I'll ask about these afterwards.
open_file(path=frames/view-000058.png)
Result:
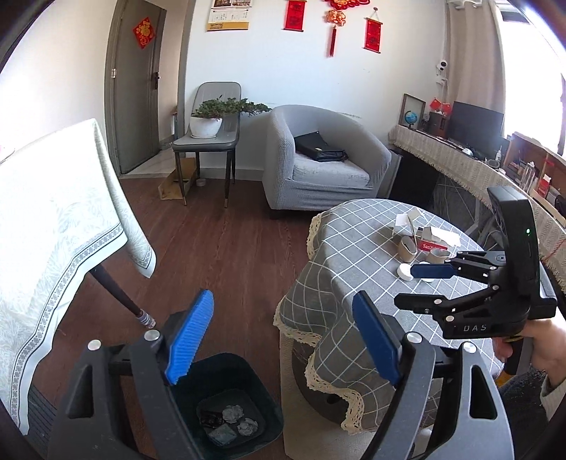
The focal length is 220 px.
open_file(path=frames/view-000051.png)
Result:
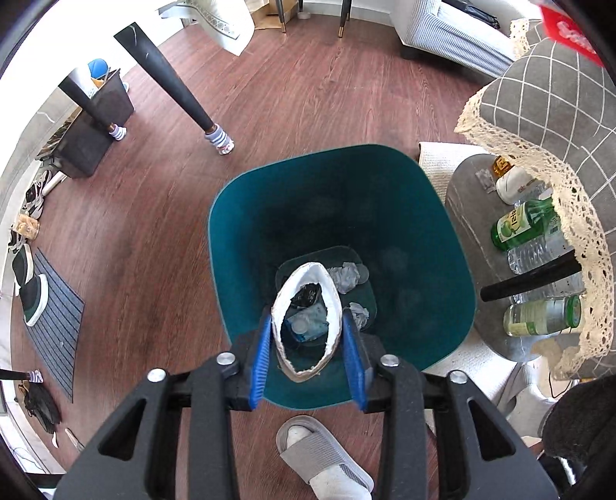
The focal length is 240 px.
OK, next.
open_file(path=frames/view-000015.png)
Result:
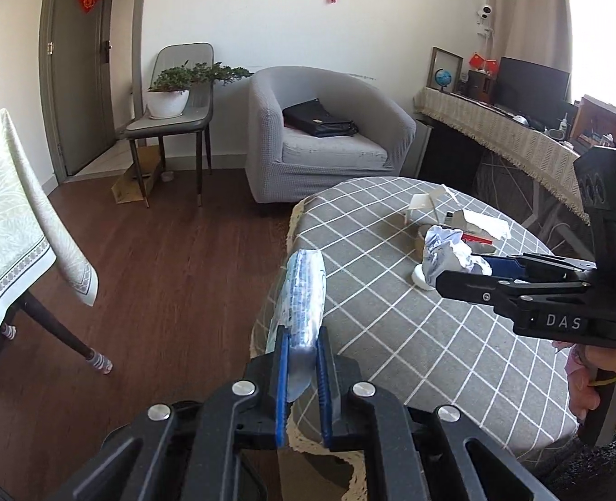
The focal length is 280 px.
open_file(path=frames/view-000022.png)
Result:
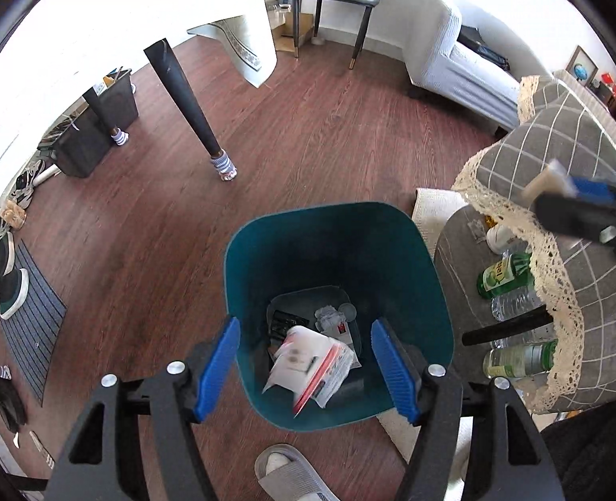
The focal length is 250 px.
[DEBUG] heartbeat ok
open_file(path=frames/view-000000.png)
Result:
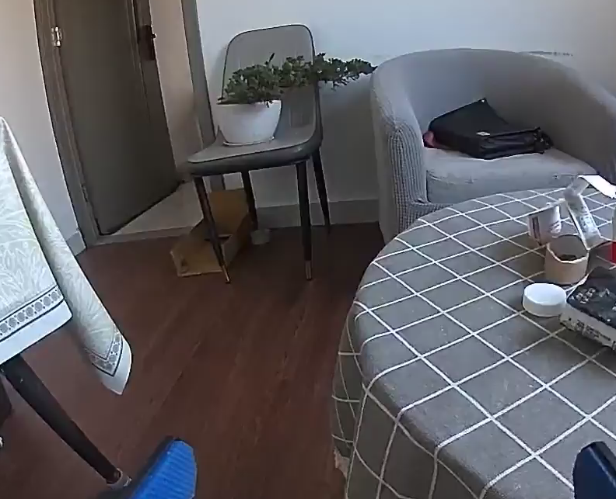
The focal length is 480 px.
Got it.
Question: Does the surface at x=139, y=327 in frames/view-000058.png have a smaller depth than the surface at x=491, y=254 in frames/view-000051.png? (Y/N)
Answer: N

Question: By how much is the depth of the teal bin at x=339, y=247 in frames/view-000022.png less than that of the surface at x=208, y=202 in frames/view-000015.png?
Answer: 97.4 cm

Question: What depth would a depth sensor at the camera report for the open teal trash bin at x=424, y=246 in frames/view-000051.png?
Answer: 25.4 cm

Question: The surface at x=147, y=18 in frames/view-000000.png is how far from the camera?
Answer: 261.1 cm

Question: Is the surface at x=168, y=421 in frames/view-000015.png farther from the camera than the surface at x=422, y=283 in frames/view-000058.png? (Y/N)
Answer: N

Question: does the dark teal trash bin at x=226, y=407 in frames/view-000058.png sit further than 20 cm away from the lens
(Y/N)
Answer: Y

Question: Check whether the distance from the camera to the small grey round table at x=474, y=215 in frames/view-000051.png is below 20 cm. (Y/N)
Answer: N

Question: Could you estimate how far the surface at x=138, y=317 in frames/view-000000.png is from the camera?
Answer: 151.8 cm

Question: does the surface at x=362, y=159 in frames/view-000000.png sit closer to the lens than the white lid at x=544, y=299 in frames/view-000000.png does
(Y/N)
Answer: N

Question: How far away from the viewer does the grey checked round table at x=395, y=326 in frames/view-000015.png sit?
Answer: 23.0 cm

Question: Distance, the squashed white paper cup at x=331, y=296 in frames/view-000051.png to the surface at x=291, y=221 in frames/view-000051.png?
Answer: 22.7 cm

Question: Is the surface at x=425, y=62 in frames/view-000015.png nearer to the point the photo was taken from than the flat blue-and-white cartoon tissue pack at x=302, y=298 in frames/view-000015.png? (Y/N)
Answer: N

